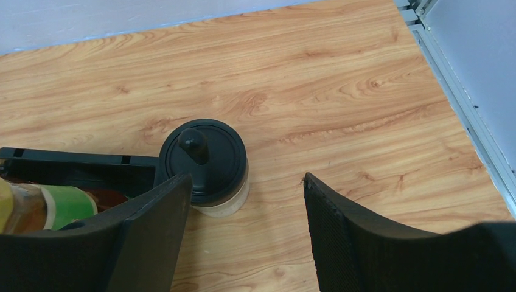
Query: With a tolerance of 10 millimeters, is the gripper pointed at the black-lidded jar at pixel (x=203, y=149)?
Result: no
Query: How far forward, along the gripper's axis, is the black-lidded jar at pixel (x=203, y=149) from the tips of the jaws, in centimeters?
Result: 1.8 centimeters
